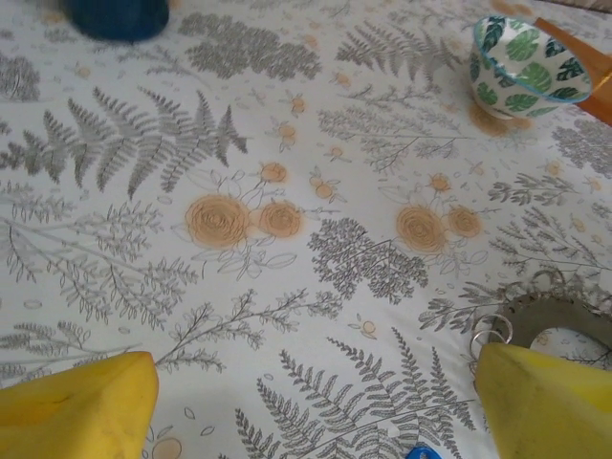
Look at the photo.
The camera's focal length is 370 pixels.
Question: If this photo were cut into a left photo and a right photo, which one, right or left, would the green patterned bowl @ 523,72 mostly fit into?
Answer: right

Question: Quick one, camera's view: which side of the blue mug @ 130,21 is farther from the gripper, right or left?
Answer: left

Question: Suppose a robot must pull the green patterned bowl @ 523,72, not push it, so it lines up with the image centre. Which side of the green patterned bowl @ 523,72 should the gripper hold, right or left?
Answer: left

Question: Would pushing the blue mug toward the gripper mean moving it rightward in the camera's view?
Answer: yes

